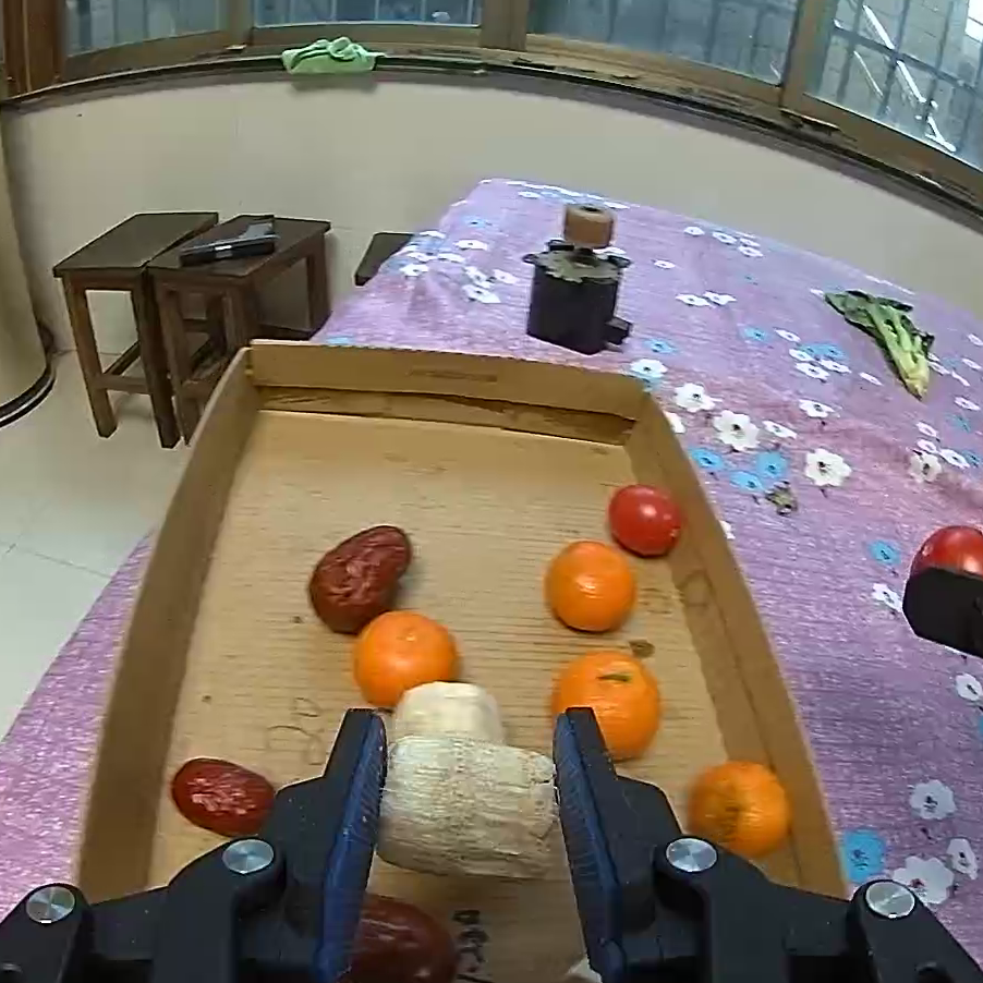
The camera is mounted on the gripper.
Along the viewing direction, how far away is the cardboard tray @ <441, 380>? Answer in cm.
31.8 cm
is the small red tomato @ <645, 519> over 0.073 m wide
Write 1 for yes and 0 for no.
0
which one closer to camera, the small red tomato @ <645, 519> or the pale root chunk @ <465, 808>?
The pale root chunk
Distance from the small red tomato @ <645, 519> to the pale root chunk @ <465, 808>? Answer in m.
0.194 m
